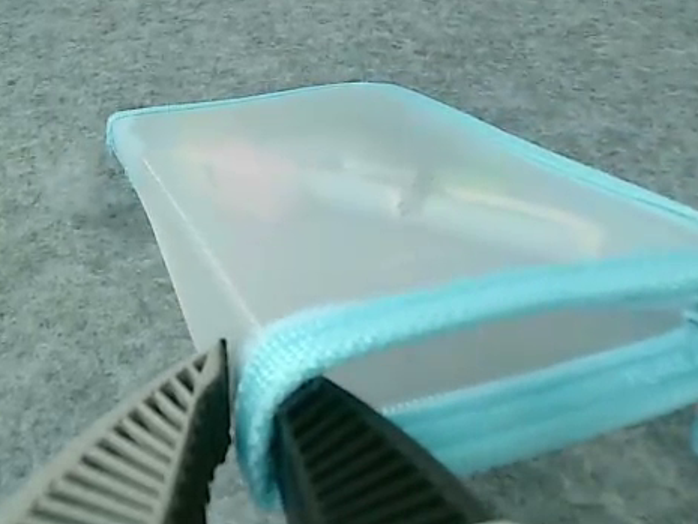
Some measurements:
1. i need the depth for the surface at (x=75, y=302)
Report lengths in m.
0.236 meters.
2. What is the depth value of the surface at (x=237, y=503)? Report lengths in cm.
19.6 centimeters.
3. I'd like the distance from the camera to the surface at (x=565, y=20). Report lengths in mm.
341 millimeters.
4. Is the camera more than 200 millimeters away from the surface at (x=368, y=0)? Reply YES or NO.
YES.
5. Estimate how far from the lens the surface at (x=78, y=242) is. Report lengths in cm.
25.3 centimeters.
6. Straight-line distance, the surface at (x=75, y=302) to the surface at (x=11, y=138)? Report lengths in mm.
98 millimeters.
